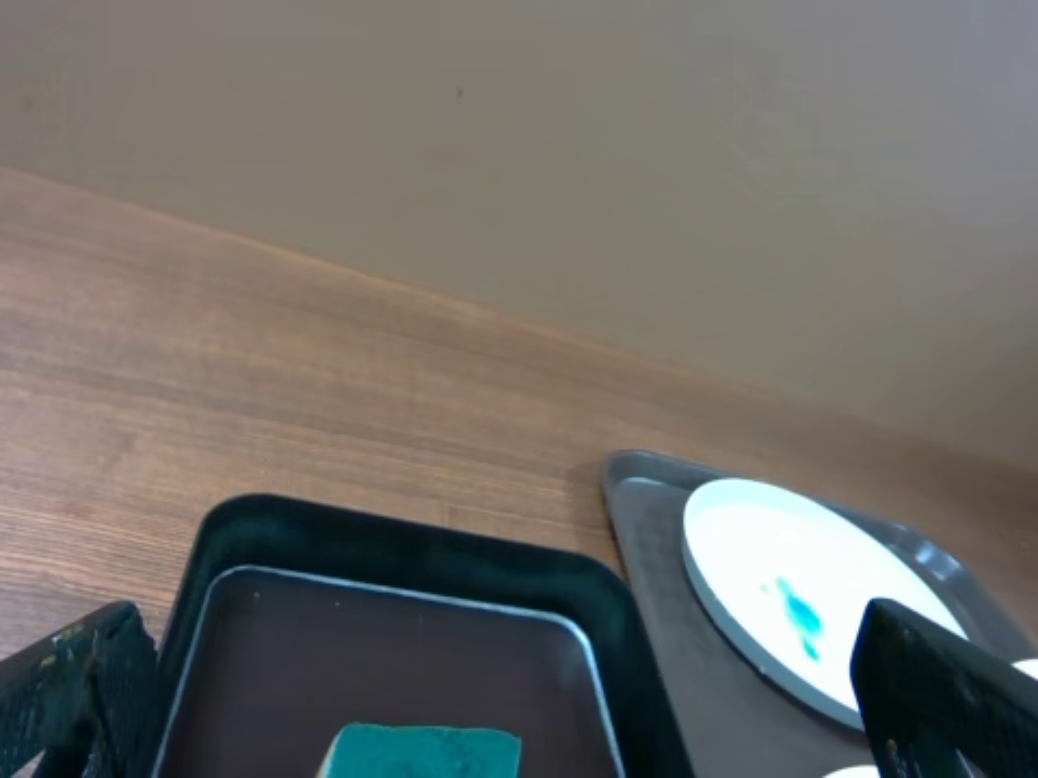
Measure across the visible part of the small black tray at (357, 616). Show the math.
Physical size ~ 19.1 cm
Opposite edges: (168, 635), (646, 637)
Size in the image = sqrt((646 - 168)**2 + (637 - 635)**2) = 478 px
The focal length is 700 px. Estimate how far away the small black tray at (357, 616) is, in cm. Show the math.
Depth = focal length * physical size / size in the image = 700 * 19.1 / 478 = 28.0 cm
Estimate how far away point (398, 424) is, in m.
0.436
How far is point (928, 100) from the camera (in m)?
0.563
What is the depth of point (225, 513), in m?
0.279
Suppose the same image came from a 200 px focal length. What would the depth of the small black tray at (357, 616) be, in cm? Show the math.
Depth = focal length * physical size / size in the image = 200 * 19.1 / 478 = 8.0 cm
